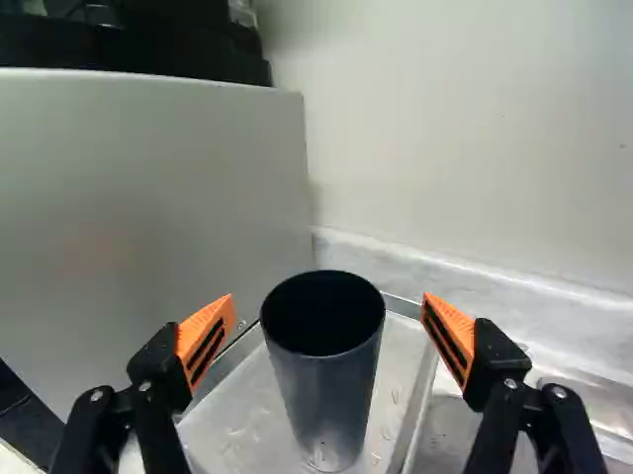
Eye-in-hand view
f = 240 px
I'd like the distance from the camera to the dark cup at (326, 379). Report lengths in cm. Roughly 14.1 centimeters
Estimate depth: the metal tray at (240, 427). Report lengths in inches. Roughly 9.9 inches
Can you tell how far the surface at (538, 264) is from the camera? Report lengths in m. Roughly 0.317 meters
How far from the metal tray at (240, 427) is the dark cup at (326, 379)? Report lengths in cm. Roughly 18.2 centimeters
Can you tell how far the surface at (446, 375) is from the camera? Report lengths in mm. Roughly 296 millimeters
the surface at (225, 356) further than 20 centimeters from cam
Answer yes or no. Yes
